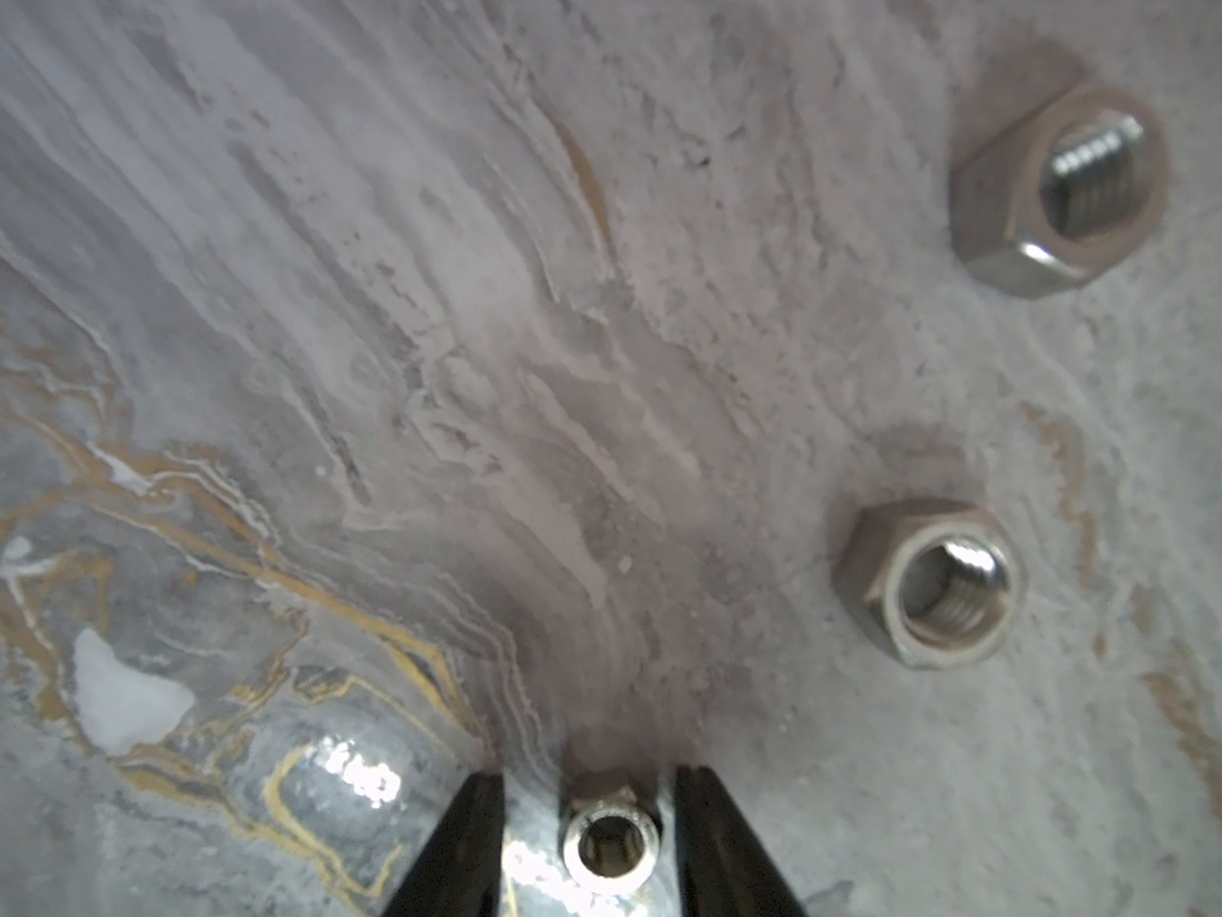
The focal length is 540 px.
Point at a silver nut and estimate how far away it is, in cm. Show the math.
Position in the image: (611, 840)
Edge pixels: (562, 835), (659, 835)
Apparent size = 659 − 562 = 97 px
Real size ≈ 1.7 cm
Depth = focal length × real size / apparent size = 540 × 1.7 / 97 = 9.5 cm
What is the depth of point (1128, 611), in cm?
9.7
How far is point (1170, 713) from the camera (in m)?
0.100
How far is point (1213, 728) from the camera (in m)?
0.100
